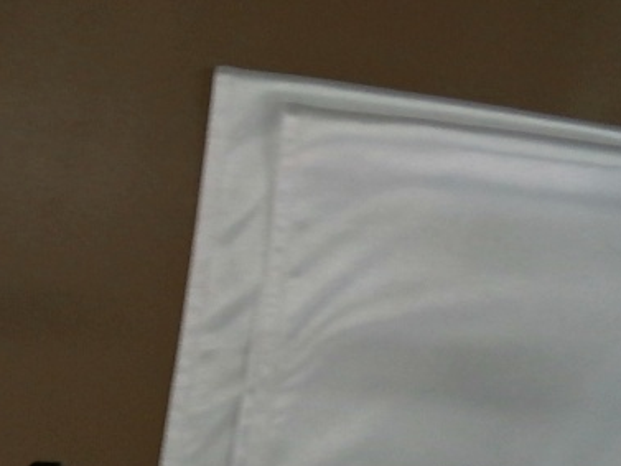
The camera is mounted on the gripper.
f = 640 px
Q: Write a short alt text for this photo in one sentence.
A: A folded white cloth lies on a plain brown surface.
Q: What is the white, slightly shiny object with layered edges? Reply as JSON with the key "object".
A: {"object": "folded cloth"}
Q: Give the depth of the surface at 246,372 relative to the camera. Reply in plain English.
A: Close to 0.381 m.
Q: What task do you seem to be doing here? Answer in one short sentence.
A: I seem to be folding or handling a piece of fabric.
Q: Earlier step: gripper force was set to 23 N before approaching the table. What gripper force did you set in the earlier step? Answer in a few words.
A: 23 N
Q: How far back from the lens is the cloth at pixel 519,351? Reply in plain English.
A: The depth is 0.394 m.
